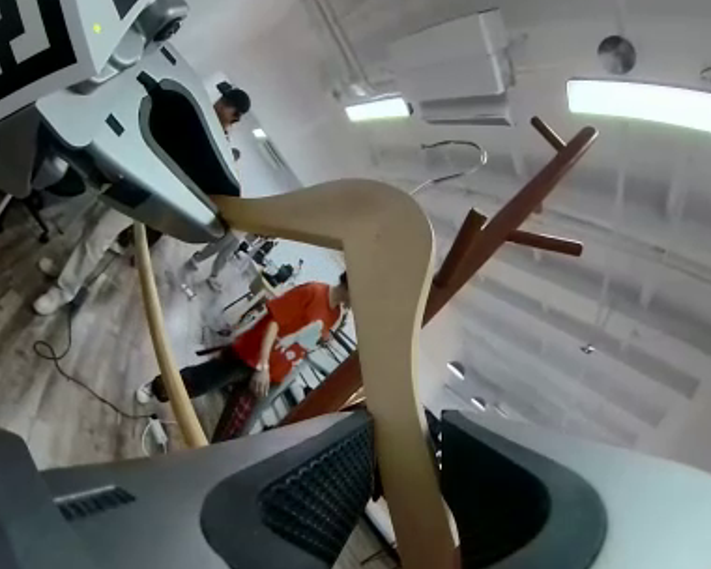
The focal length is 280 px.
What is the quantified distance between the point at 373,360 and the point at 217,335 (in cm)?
387.7

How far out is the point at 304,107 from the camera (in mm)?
3593

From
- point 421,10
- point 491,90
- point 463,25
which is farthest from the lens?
point 421,10

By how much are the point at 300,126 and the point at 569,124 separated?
11.202 feet

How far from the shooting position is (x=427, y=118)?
6.525ft

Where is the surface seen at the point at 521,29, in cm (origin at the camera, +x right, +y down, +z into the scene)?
(98.3, -167.4, 121.6)

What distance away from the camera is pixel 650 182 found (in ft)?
4.158

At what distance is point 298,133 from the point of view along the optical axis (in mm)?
3789

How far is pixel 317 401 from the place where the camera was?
0.823 ft

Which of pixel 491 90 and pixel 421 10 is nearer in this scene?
pixel 491 90

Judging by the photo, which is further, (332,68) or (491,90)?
(332,68)

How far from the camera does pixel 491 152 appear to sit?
96.14 inches

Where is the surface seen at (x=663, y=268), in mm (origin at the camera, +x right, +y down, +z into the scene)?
(2648, -105, 1570)

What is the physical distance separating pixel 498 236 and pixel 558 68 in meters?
1.982

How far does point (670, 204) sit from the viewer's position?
1.214 metres

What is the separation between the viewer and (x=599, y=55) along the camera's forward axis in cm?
75.5

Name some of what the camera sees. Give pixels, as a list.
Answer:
- rack [496,219]
- hanger [384,283]

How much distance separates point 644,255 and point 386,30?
315.4 centimetres
